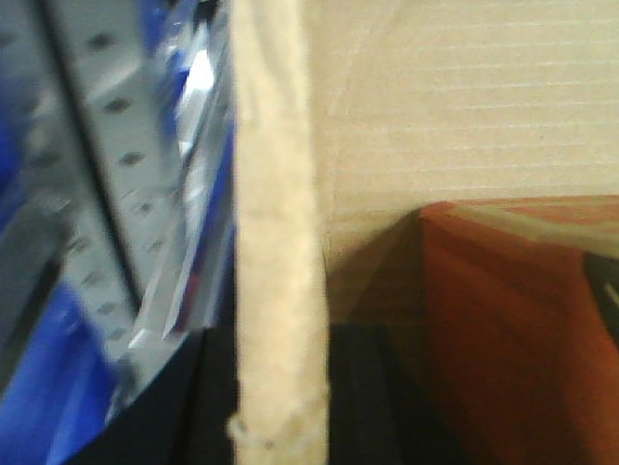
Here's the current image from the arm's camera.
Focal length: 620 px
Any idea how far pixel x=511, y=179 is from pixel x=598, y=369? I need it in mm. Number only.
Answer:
142
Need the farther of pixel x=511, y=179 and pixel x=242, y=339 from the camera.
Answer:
pixel x=511, y=179
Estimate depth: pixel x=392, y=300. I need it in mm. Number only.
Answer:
264
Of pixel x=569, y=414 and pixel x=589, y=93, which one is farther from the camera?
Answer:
pixel x=589, y=93
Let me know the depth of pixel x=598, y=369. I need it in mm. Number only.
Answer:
126
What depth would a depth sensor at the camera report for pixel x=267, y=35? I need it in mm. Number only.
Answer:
72
